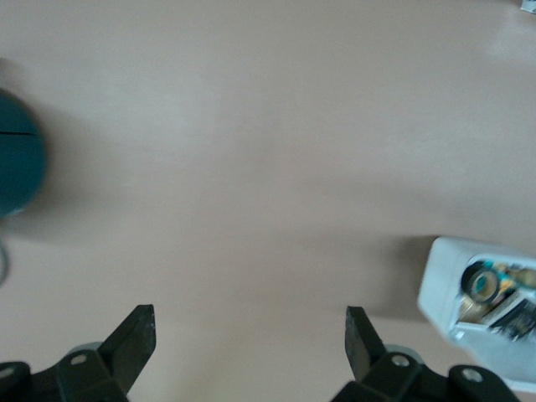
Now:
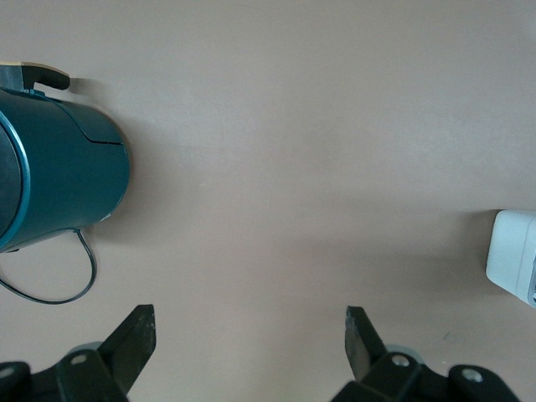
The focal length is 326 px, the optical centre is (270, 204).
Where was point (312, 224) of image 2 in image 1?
[241, 236]
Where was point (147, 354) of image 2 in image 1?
on the gripper
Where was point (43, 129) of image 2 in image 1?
out of view
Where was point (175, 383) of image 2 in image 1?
hidden
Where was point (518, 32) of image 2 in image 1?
[470, 50]
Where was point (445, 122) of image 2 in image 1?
[388, 139]
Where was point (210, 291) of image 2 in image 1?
[130, 296]
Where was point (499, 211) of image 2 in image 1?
[436, 237]
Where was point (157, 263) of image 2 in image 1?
[73, 263]
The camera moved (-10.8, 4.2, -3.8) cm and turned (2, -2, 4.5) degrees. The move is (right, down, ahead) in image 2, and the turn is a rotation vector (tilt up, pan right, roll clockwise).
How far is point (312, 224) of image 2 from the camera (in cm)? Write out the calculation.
Match in image 1: (241, 236)
Lens distortion: small
With the camera's turn undone = (241, 236) rotated by (-2, 2, -4.5) degrees = (255, 249)
Parallax in x = 255 - 312 = -57 px
Pixels from centre = 255 - 270 = -15 px
Depth = (focal length * move right - pixels from centre * move ahead) / parallax = (326 * (-10.8) - (-15) * (-3.8)) / (-57) = (-3520.8 - 57) / (-57) = -3577.8 / (-57) = 62.8 cm
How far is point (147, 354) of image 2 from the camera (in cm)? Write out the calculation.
Match in image 1: it moves with the camera, so can't triangulate
Depth ≈ 14.4 cm
